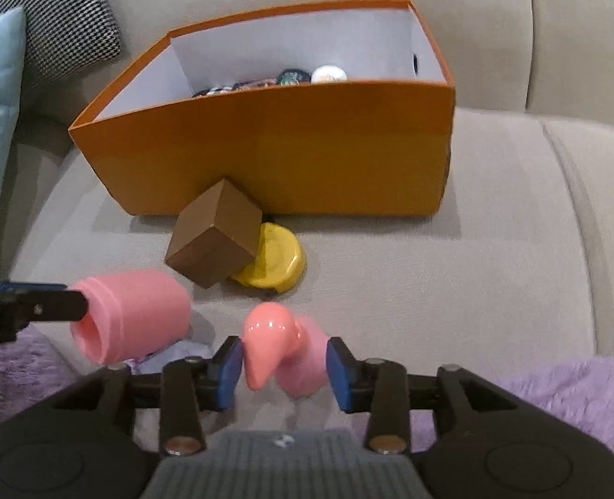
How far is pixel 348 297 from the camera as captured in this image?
0.249 m

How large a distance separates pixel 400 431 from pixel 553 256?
26.3cm

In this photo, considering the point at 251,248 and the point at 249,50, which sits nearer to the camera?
the point at 251,248

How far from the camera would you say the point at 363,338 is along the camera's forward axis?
0.230m

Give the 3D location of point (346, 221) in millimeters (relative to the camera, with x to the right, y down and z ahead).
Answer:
(32, -23, 284)

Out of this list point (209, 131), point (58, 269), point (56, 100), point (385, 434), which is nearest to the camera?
point (385, 434)

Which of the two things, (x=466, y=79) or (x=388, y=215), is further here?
(x=466, y=79)

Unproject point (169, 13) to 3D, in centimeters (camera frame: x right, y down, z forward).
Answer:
(-17.2, -30.7, 34.6)

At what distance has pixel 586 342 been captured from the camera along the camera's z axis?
0.197 metres

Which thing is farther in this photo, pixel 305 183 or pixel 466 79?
pixel 466 79

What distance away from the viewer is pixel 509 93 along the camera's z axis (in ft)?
1.165

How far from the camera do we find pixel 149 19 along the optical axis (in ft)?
1.146

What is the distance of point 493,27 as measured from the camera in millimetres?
309

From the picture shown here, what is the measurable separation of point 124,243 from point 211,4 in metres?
0.309

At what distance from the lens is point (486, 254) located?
0.251 m

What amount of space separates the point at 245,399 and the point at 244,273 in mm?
88

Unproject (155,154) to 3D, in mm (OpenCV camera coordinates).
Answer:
(-112, -72, 236)

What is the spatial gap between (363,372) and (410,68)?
37.5 centimetres

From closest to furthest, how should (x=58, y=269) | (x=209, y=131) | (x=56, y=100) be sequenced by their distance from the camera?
(x=209, y=131) < (x=58, y=269) < (x=56, y=100)

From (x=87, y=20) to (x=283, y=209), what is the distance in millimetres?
380

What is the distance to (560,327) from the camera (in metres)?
0.209

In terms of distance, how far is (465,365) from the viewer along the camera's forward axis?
20.8cm

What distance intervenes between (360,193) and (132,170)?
0.594 ft
